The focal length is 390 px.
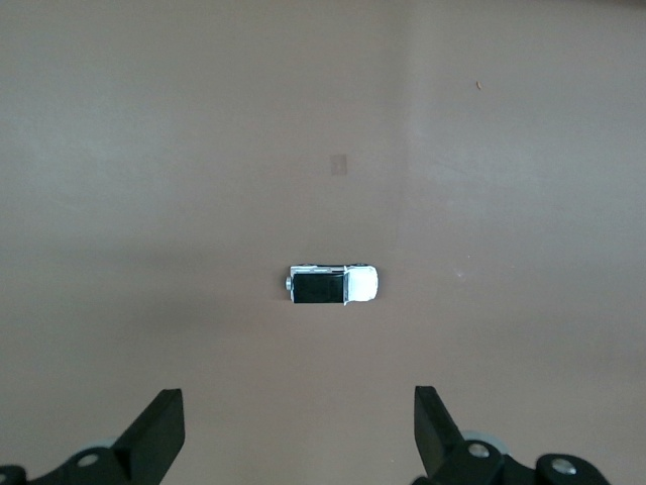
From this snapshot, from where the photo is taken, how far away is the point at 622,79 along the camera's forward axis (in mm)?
555

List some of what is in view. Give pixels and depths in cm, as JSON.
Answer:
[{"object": "jeep", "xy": [334, 285], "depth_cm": 54.3}]

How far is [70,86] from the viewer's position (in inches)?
21.34

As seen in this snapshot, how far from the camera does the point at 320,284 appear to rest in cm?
54.3

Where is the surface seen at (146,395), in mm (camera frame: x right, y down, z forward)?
(-280, 232, 606)

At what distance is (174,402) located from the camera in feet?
0.498

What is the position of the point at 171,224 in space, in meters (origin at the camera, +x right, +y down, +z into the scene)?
(-0.227, -0.032, 0.571)

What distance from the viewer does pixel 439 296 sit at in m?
0.595

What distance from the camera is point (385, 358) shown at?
60.7 centimetres

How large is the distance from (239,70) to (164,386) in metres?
0.486

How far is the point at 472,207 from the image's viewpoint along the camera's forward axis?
0.576 meters

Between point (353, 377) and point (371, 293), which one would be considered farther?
point (353, 377)

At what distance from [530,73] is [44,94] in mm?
685

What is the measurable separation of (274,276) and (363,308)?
5.69 inches

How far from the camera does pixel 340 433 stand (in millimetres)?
623

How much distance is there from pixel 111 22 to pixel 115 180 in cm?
21.4

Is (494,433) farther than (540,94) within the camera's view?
Yes

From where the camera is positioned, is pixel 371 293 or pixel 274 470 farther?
pixel 274 470
